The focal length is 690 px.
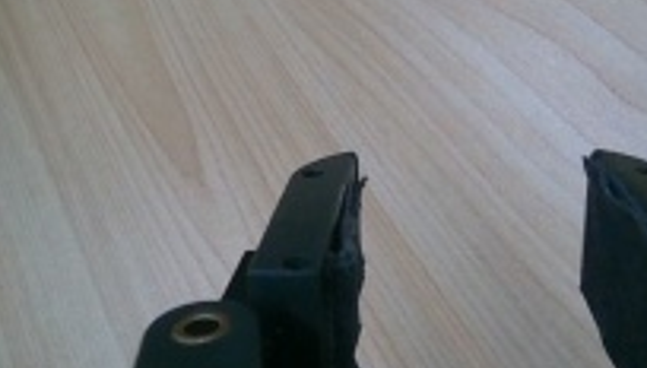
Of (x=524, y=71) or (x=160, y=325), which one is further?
(x=524, y=71)

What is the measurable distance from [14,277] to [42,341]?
2.4 cm

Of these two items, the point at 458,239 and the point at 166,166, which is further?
the point at 166,166

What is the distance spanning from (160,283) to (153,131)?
0.05 metres

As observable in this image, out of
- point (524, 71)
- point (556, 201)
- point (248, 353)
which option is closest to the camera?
point (248, 353)

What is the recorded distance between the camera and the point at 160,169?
0.21 meters

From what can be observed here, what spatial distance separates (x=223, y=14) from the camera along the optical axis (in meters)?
0.23

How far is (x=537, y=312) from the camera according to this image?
0.515 ft

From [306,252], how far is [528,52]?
13.6 centimetres

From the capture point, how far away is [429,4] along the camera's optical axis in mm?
210

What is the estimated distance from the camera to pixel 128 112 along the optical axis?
224mm

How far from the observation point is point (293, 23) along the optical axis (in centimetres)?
22.3

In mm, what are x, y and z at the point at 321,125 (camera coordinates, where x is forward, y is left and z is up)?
(200, 0, 17)

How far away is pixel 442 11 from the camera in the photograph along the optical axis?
8.16 inches

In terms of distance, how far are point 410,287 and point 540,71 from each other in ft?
0.23

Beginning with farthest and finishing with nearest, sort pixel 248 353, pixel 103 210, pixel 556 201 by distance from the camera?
1. pixel 103 210
2. pixel 556 201
3. pixel 248 353

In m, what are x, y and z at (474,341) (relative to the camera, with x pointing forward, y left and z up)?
(0.158, -0.035, -0.037)

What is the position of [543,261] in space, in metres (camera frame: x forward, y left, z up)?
(0.162, -0.054, -0.019)

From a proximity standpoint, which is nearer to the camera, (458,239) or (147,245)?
(458,239)

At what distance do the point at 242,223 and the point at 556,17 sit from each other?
0.354 ft

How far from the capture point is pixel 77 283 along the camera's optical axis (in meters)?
0.20

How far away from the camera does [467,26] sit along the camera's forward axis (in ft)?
0.66

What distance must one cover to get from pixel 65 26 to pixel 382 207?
14.2cm
